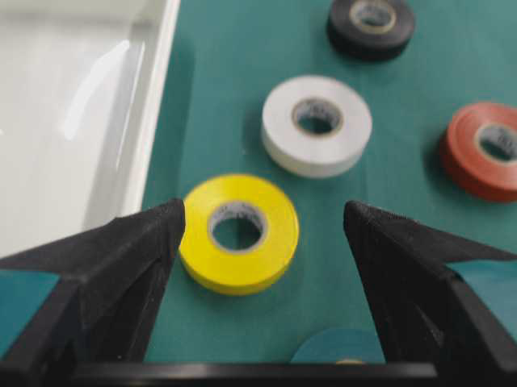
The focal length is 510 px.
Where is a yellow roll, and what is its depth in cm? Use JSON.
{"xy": [275, 234], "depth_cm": 30.7}
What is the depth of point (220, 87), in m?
0.389
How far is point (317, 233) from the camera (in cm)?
33.1
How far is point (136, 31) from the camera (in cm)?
40.9
